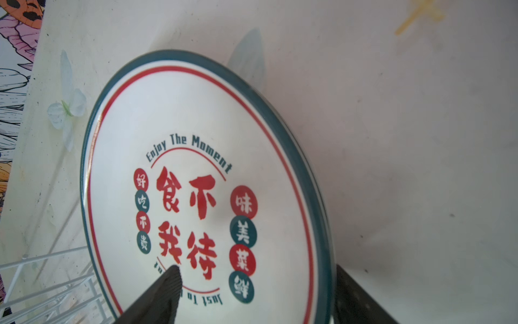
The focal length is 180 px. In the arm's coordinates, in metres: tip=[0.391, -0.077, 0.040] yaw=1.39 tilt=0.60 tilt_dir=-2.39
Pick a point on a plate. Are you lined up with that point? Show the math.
Plate: pixel (200, 195)
Spot straight below the gripper: (258, 266)
Error right in the image ~ -0.043 m
Error up in the image ~ 0.034 m
Image right, in the arm's axes = (cos(yaw), sin(yaw)) = (cos(1.39), sin(1.39)) = (0.180, 0.984)
Image up, in the arm's axes = (-sin(yaw), cos(yaw)) = (-0.984, 0.180)
Move = error right * image right + error up * image up = -0.043 * (0.180, 0.984) + 0.034 * (-0.984, 0.180) = (-0.041, -0.036) m
Goal = tip + move = (0.391, -0.077) + (-0.041, -0.036) = (0.350, -0.113) m
Length of the move = sqrt((-0.041)**2 + (-0.036)**2) = 0.055 m
Lined up (within 0.02 m)? 0.055 >= 0.02, so no
